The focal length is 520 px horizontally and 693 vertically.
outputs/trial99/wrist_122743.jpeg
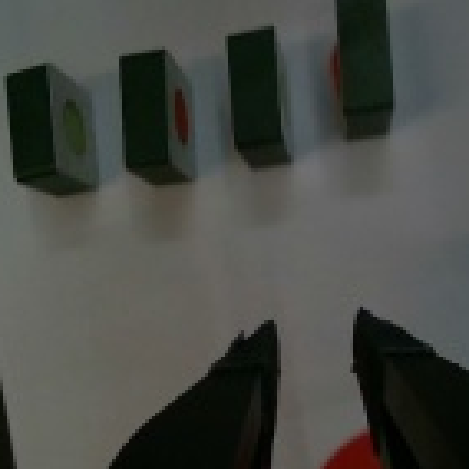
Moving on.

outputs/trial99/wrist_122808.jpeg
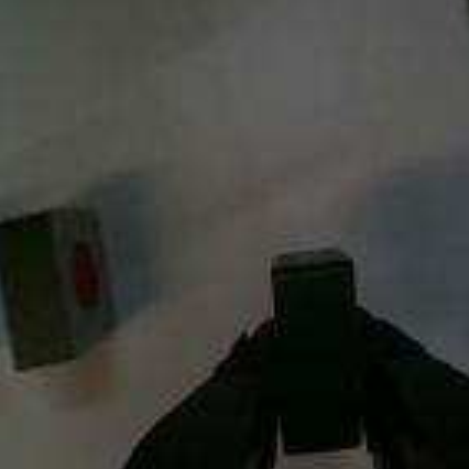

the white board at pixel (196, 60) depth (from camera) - 7.5 inches.
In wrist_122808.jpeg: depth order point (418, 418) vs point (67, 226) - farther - Point (67, 226).
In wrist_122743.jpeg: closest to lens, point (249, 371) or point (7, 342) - Point (249, 371).
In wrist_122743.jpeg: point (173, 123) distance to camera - 9.1 inches.
